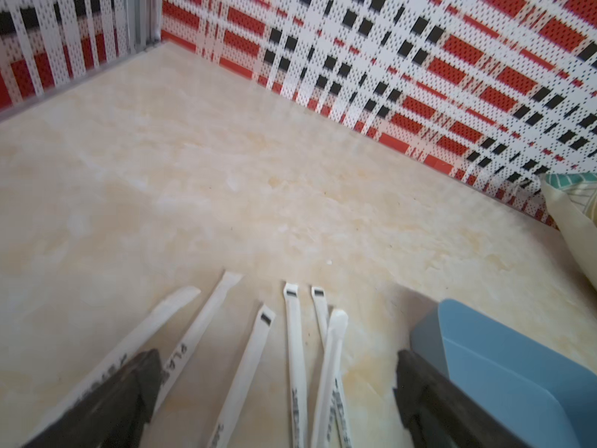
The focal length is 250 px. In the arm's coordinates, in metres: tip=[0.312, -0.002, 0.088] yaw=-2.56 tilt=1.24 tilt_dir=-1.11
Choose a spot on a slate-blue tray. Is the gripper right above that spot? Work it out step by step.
Slate-blue tray: pixel (541, 394)
Going straight down, the gripper lands at: (229, 403)
Gap right in the image ≈ 0.299 m
Gap up in the image ≈ 0.022 m
Image right, in the arm's axes = (cos(yaw), sin(yaw)) = (cos(-2.56), sin(-2.56)) = (-0.836, -0.549)
Image up, in the arm's axes = (-sin(yaw), cos(yaw)) = (0.549, -0.836)
Move = gap right × image right + gap up × image up = 0.299 × (-0.836, -0.549) + 0.022 × (0.549, -0.836) = (-0.238, -0.183) m
Target = tip + move = (0.312, -0.002) + (-0.238, -0.183) = (0.074, -0.185) m
Distance to move = √((-0.238)² + (-0.183)²) = 0.300 m
Lined up (within 0.02 m)? 0.300 ≥ 0.02, so no
